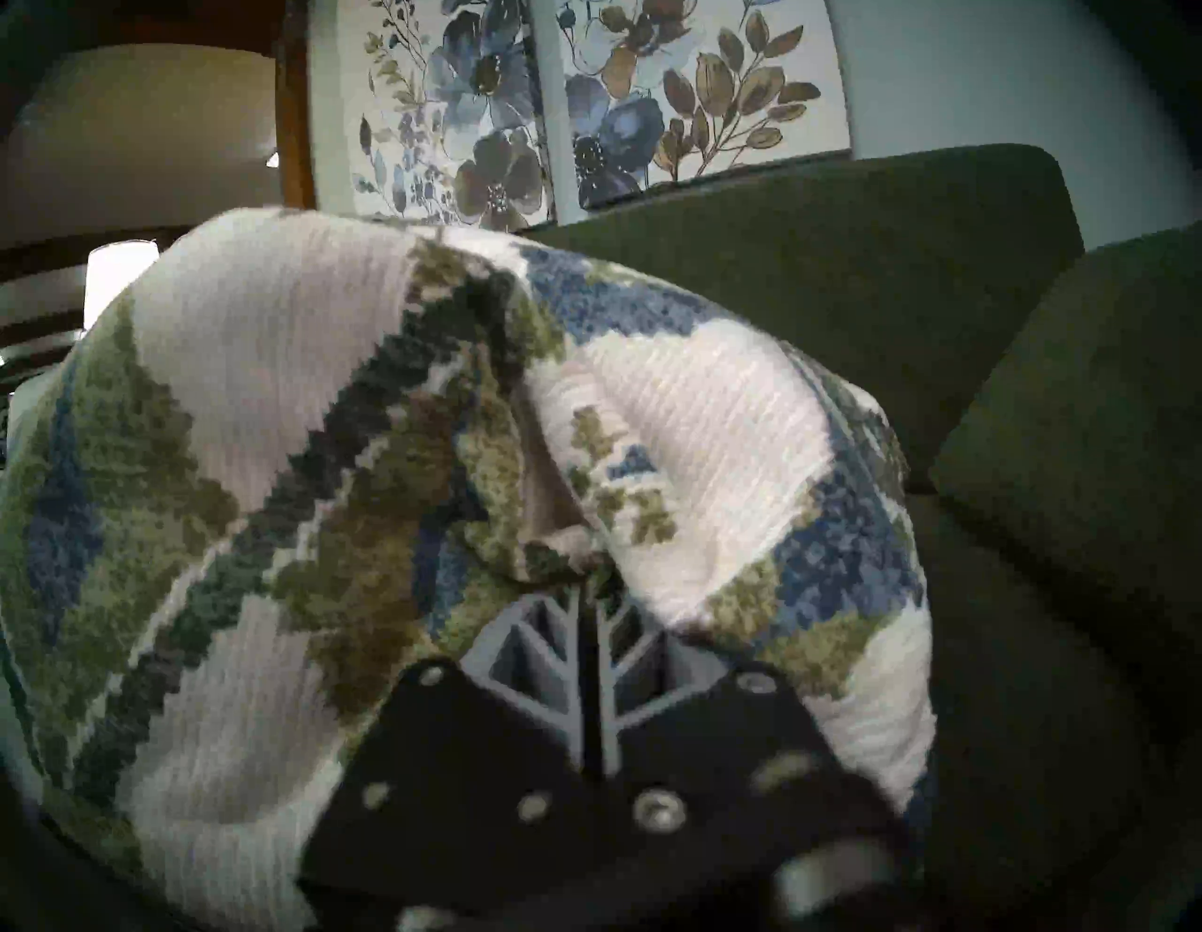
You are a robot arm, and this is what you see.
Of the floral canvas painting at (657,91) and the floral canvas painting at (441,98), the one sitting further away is the floral canvas painting at (441,98).
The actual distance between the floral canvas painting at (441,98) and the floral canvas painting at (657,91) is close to 679 millimeters.
